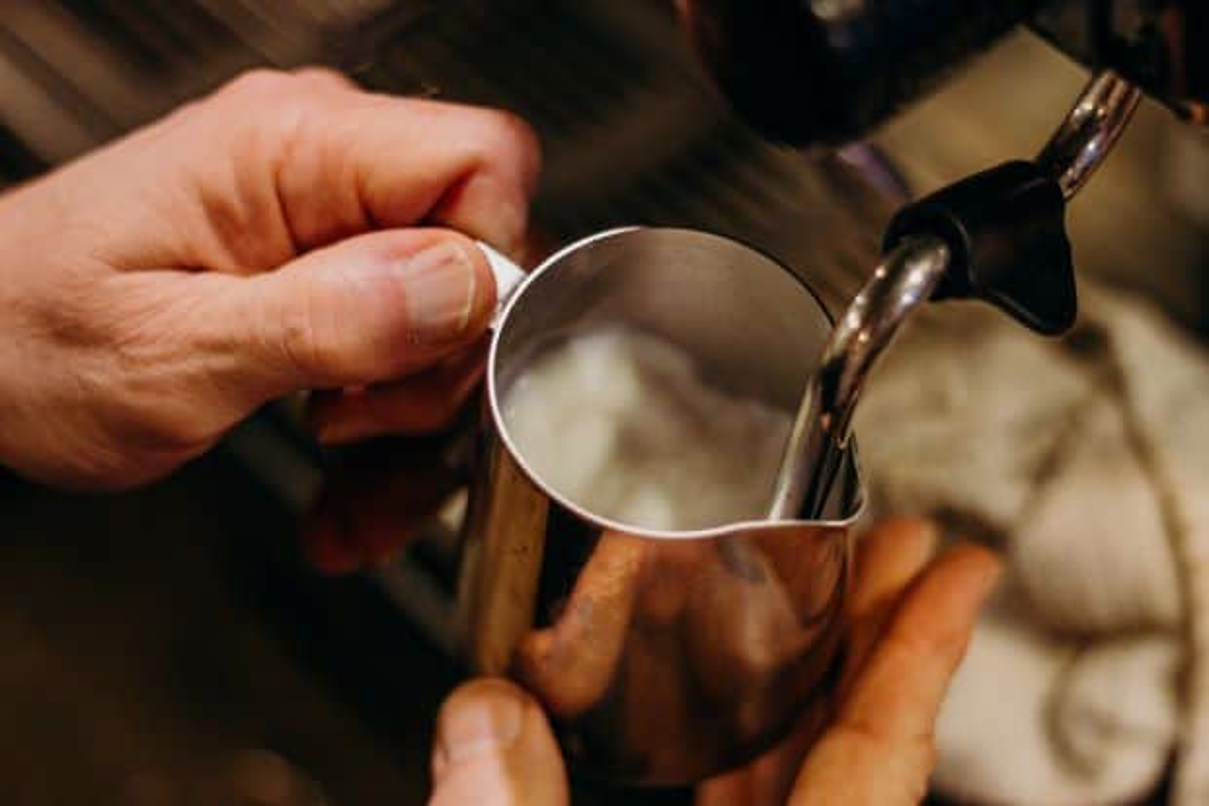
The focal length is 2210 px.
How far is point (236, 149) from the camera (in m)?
0.502
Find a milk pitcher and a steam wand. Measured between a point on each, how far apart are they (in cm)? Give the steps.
Milk pitcher: pixel (638, 592), depth ≈ 44.1 cm
Steam wand: pixel (956, 262), depth ≈ 41.1 cm
Gap across the image ≈ 8.7 cm
Depth gap = 44.1 - 41.1 = 3.0 cm
Total distance = sqrt(gap across the image^2 + depth gap^2) = sqrt(8.7^2 + 3.0^2) = 9.2 cm
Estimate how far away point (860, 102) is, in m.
0.377
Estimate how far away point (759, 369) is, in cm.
49.7
